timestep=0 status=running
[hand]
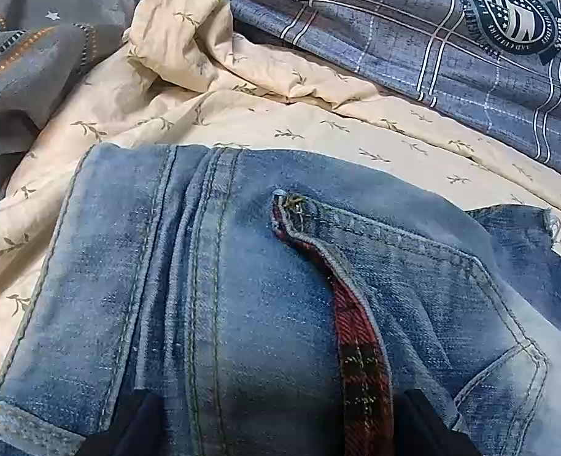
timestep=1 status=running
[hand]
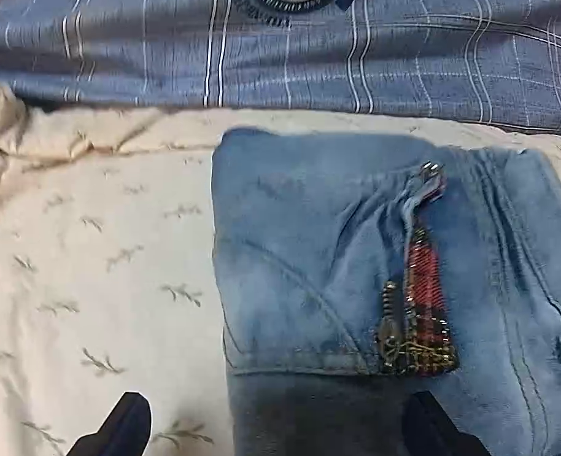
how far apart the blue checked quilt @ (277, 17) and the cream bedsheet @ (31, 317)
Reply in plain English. The blue checked quilt @ (277, 17) and the cream bedsheet @ (31, 317) are 36.3 centimeters apart.
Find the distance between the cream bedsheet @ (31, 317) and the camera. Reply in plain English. The estimated depth of the cream bedsheet @ (31, 317) from the camera is 17.1 centimeters.
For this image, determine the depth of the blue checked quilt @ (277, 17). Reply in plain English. The camera's distance to the blue checked quilt @ (277, 17) comes out to 36.5 centimeters.
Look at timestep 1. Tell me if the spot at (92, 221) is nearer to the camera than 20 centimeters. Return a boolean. False
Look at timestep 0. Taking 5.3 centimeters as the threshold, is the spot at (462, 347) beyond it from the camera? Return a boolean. True
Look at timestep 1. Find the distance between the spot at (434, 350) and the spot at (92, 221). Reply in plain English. Going straight from the spot at (434, 350) to the spot at (92, 221) covers 22.6 centimeters.
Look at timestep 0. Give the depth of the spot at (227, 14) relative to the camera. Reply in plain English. The camera is separated from the spot at (227, 14) by 30.4 centimeters.
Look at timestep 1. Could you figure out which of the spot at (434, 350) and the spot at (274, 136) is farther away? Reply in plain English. Between the spot at (274, 136) and the spot at (434, 350), the one that lies farther from the camera is the spot at (274, 136).
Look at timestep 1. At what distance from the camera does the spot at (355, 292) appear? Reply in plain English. From the look of it, the spot at (355, 292) is 13.2 centimeters from the camera.
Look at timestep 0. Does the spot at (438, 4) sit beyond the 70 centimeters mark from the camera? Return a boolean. False
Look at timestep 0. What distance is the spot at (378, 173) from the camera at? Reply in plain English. The estimated depth of the spot at (378, 173) from the camera is 16.7 centimeters.
